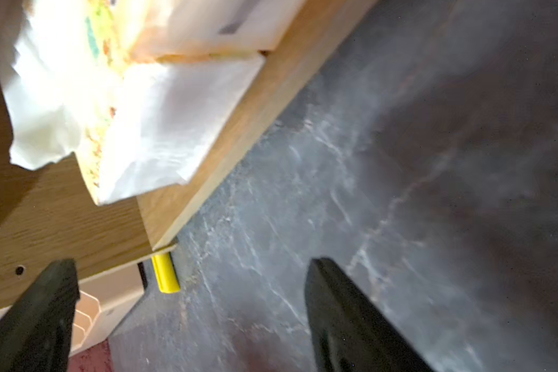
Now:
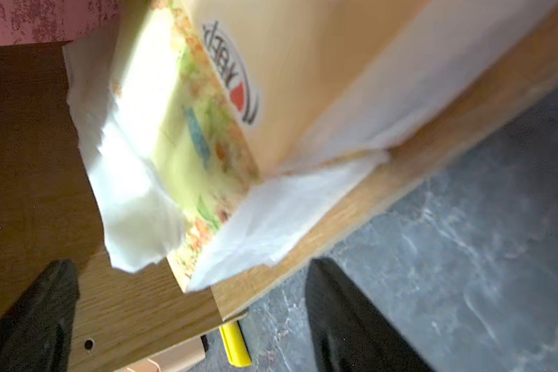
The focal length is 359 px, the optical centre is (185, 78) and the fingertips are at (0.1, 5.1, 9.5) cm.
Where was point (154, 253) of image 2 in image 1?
[55, 154]
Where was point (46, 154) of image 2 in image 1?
out of view
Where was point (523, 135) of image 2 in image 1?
[373, 38]
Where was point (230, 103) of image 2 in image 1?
out of view
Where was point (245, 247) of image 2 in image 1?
[145, 153]
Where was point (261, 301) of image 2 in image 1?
[188, 230]
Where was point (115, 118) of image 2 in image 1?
[28, 36]
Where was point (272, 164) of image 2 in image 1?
[135, 44]
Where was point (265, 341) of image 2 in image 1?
[190, 267]
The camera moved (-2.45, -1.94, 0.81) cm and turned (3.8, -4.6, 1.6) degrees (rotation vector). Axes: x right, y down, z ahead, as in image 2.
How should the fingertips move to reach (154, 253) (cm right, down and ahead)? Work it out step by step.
In image 1: (55, 154)
Lens distortion: small, but non-square pixels can throw off triangulation
Estimated depth ~ 12.2 cm
Right of the camera ~ -1.0 cm
Down from the camera ~ 5.6 cm
From the fingertips = (right, down, depth) - fingertips = (-1.0, 5.6, 12.2) - (0.1, 5.1, 9.5) = (-1.1, 0.5, 2.7) cm
Between the fingers? no
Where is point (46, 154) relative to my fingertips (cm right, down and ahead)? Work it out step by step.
In image 1: out of view, so can't triangulate
Estimated depth ~ 29.2 cm
Right of the camera ~ -11.3 cm
Down from the camera ~ 5.8 cm
From the fingertips = (right, down, depth) - fingertips = (-11.3, 5.8, 29.2) - (0.1, 5.1, 9.5) = (-11.4, 0.7, 19.7) cm
Between the fingers? no
